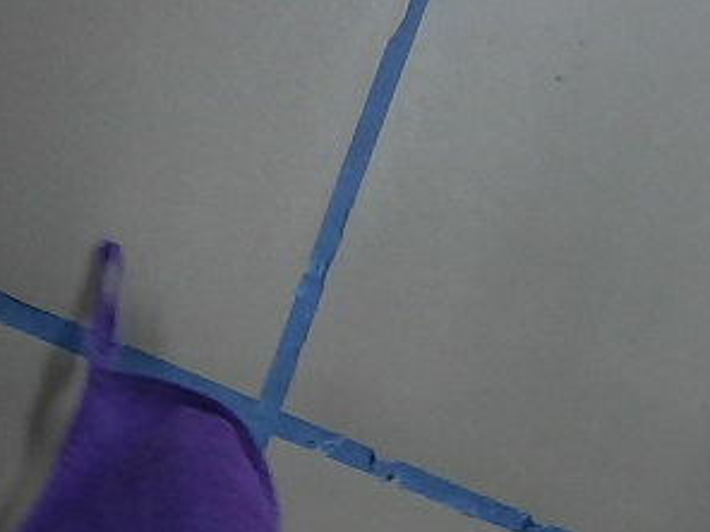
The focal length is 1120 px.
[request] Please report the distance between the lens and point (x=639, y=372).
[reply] 50.1 cm
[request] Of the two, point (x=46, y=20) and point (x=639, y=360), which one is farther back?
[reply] point (x=639, y=360)
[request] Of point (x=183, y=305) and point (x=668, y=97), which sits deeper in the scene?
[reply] point (x=668, y=97)
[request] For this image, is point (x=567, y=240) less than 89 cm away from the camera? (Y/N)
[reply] Y
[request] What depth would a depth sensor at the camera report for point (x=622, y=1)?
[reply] 51.4 cm
